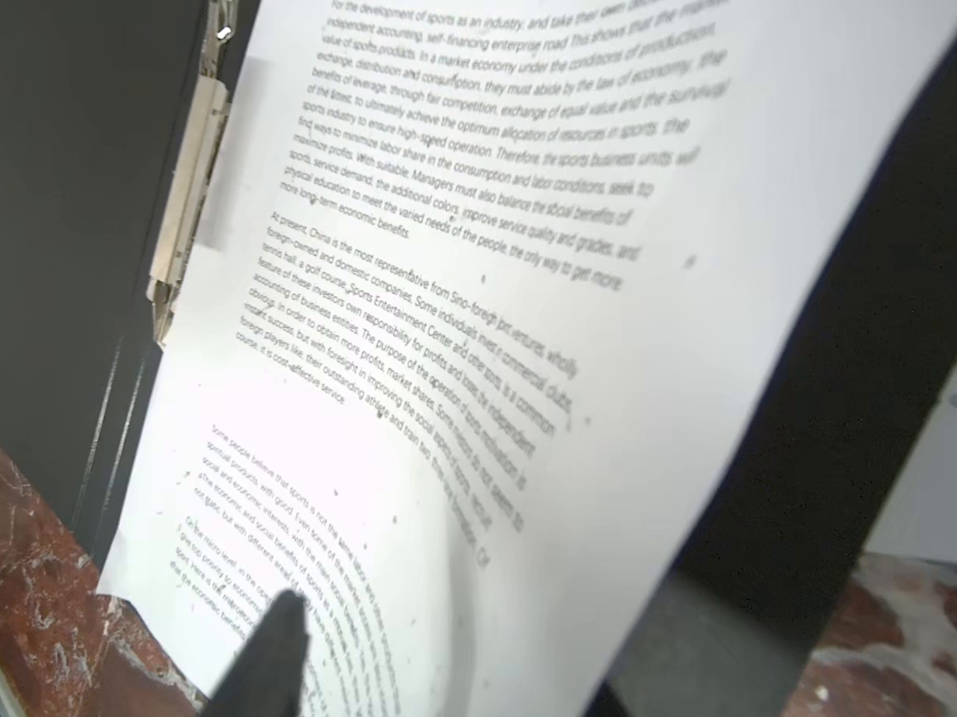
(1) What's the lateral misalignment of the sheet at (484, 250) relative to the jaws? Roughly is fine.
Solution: 1 in to the right.
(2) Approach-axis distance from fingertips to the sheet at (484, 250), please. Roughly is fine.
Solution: 3 in.
